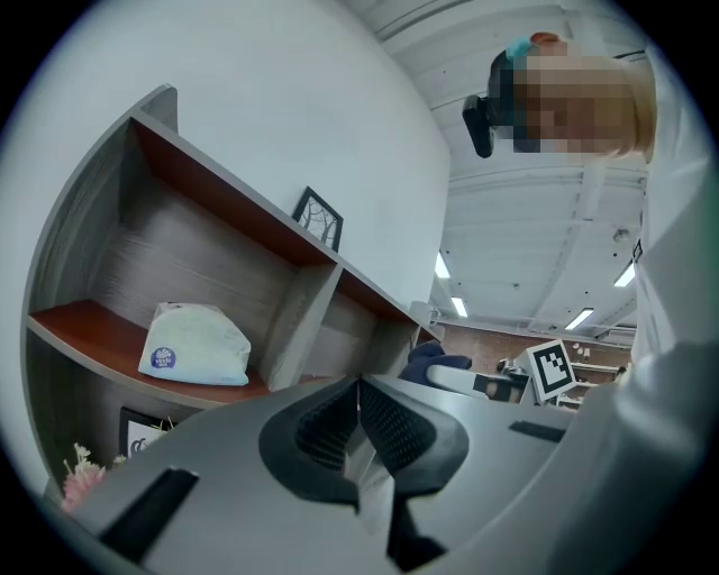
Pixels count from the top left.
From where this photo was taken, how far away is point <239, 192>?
0.13 m
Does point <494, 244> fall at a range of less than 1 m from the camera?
No
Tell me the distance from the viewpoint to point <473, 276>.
2.61 m
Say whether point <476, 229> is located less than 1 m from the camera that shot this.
No
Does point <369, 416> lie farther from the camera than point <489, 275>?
No
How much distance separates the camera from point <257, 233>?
0.22 m
